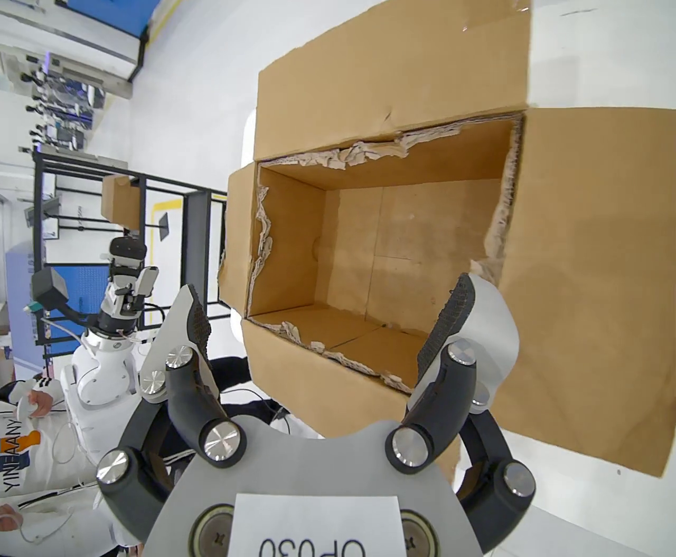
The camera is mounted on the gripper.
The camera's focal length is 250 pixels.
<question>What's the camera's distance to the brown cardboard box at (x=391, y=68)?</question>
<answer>20.9 cm</answer>
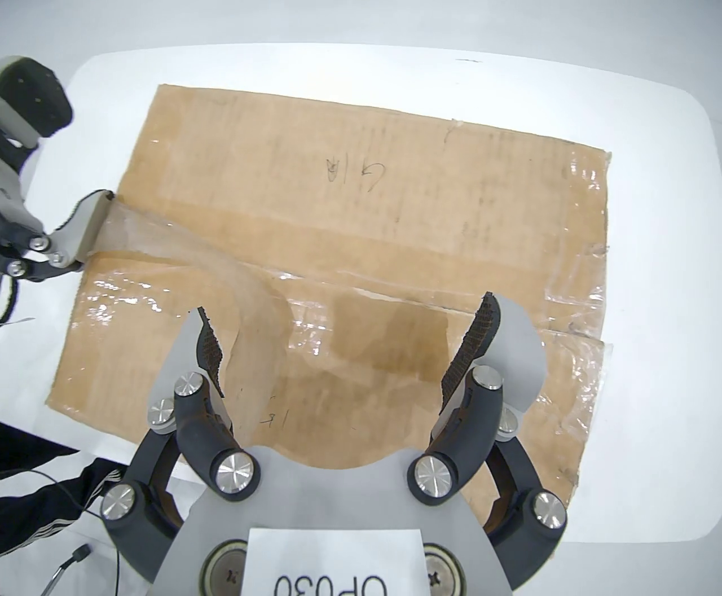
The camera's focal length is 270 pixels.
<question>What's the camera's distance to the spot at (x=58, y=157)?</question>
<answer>37.9 cm</answer>
